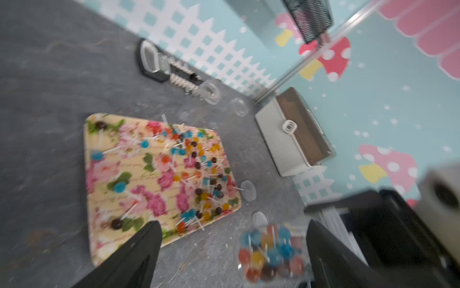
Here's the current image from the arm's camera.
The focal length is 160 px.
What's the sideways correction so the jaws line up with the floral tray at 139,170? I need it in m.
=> 0.157 meters to the left
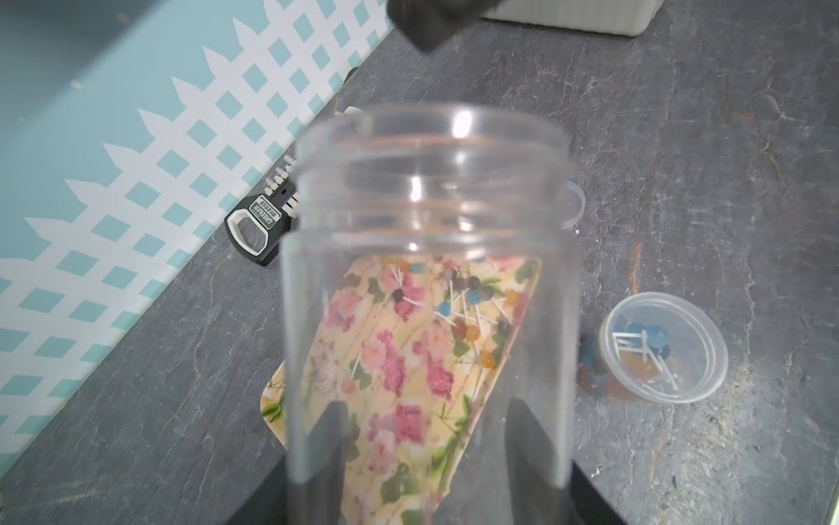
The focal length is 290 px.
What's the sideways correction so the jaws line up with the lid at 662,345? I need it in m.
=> 0.133 meters to the right
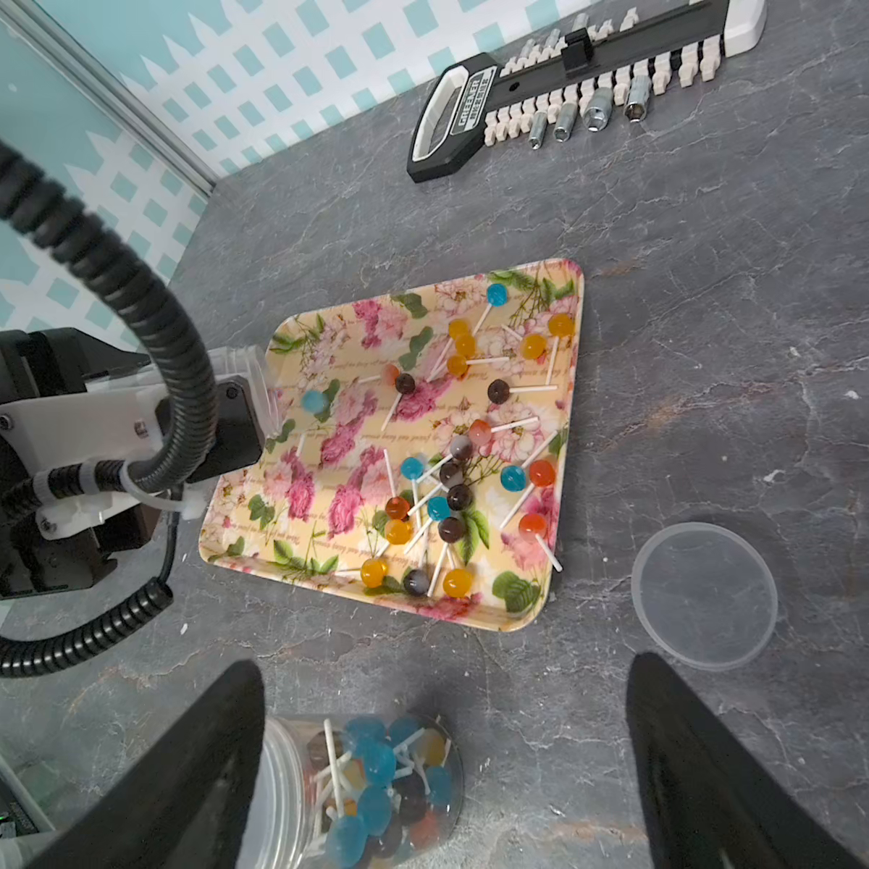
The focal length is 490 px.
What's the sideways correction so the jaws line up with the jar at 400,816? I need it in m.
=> 0.017 meters to the left
